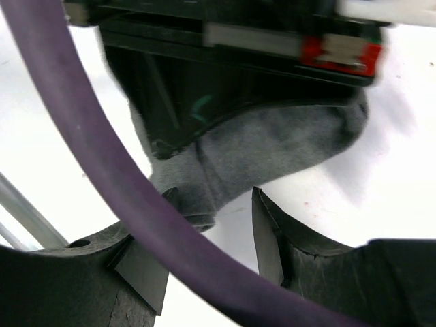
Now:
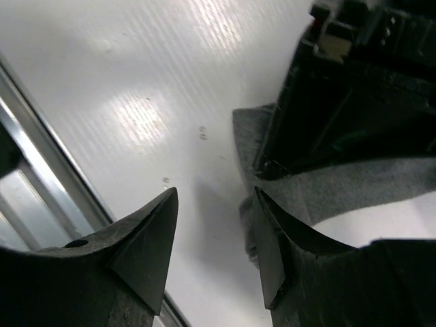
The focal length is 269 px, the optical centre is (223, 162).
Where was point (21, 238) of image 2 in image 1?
out of view
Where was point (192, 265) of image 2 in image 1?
hidden
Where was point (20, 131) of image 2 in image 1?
out of view
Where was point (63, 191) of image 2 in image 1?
out of view
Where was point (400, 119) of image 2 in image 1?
[231, 78]
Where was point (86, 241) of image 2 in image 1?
on the gripper
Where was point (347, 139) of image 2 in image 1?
[202, 107]
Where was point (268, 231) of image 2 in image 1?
on the gripper
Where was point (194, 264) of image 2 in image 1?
hidden
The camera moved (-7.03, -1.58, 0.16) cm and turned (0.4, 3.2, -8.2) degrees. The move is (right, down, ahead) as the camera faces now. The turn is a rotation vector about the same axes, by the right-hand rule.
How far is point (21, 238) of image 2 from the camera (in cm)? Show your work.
Same point in image 1: out of view, so can't triangulate
Estimated depth ≈ 18.3 cm
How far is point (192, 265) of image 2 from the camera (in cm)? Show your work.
Same point in image 1: hidden, so can't triangulate
Estimated depth ≈ 19.4 cm
